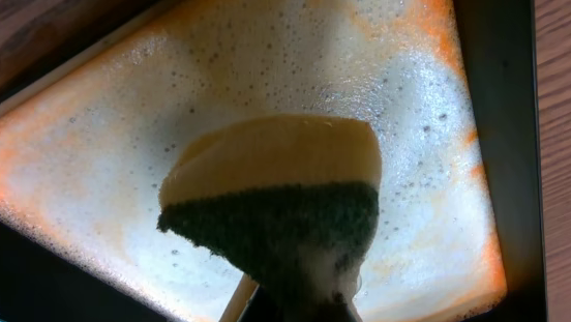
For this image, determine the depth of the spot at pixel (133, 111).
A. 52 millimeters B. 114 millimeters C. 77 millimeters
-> B
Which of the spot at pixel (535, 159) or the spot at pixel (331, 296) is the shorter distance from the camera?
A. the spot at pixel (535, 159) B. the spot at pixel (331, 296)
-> B
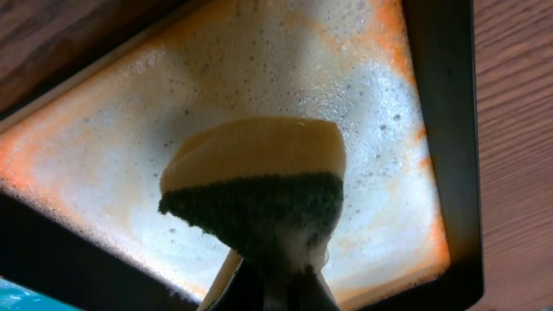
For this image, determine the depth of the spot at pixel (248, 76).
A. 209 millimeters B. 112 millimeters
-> B
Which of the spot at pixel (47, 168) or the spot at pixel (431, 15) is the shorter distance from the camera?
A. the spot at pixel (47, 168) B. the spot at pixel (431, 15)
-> B
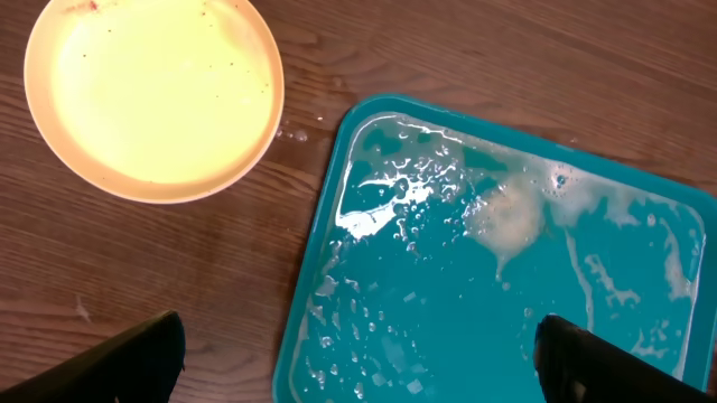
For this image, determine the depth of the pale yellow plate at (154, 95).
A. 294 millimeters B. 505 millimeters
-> A
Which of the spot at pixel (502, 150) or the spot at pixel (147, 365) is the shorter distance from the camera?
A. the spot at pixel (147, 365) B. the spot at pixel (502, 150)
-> A
